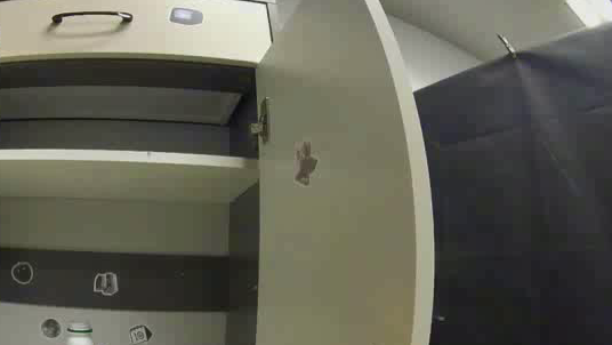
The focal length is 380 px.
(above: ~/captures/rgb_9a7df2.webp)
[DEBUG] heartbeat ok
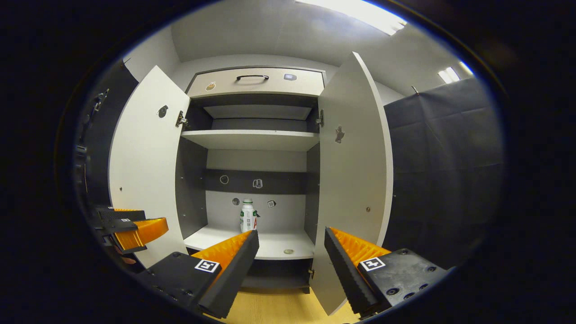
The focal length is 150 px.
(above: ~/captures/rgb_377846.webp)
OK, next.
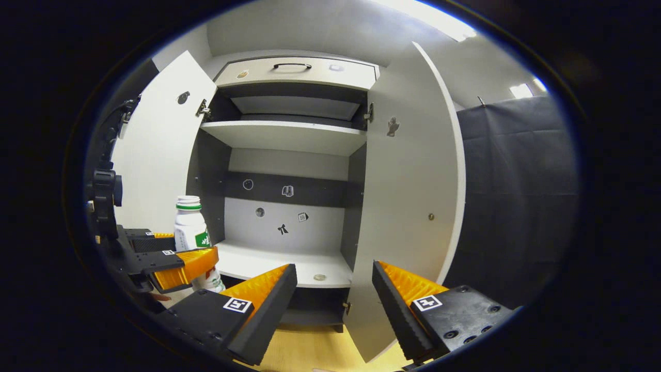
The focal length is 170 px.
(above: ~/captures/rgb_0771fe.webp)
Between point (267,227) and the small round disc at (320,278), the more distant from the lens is point (267,227).
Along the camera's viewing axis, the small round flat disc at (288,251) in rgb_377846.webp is 41 cm out.
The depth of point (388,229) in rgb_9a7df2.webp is 22 cm.
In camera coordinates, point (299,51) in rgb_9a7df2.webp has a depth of 36 cm.
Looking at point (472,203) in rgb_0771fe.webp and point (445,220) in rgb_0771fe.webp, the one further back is point (472,203) in rgb_0771fe.webp.
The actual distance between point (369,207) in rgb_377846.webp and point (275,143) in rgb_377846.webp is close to 42 cm.
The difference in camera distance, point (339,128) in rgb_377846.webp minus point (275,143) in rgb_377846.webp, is -23 cm.
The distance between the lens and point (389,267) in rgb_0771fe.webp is 12 cm.
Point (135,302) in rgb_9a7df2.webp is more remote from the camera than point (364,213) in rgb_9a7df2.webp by 29 cm.
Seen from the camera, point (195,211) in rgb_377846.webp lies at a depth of 48 cm.
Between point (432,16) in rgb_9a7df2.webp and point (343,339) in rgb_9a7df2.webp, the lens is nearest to point (343,339) in rgb_9a7df2.webp.
